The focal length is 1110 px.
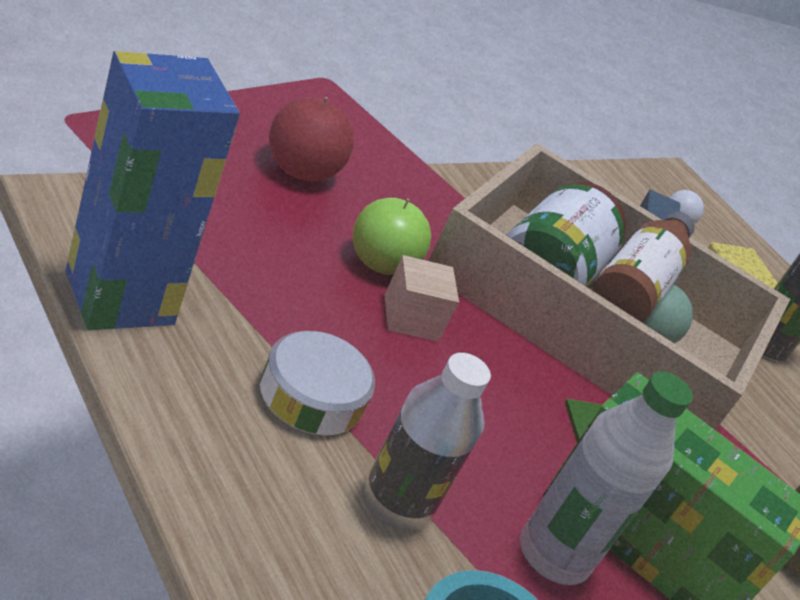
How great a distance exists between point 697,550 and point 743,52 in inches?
129.99

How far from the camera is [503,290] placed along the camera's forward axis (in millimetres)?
1022

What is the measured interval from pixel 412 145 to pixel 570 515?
1827mm

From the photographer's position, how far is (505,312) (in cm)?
103.1

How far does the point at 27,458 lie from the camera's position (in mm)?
1526

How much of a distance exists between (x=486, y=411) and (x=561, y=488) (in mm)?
156

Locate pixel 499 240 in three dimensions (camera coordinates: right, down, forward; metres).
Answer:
(0.089, -0.053, 1.002)

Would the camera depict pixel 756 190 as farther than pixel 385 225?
Yes

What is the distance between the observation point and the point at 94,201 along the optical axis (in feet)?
2.671

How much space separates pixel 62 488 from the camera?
4.951 ft

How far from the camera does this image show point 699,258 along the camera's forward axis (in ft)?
3.680

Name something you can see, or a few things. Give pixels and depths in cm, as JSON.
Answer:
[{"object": "box", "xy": [148, 188], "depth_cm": 77.2}, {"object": "jar", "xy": [574, 230], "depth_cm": 102.4}]

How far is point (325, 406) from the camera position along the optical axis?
82.4cm

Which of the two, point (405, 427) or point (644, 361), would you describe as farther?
point (644, 361)

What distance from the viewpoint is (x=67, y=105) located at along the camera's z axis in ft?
7.161

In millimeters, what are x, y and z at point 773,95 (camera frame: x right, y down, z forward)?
(1204, -659, 3593)

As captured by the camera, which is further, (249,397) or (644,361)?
(644,361)

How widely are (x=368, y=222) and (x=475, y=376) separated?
0.292 meters
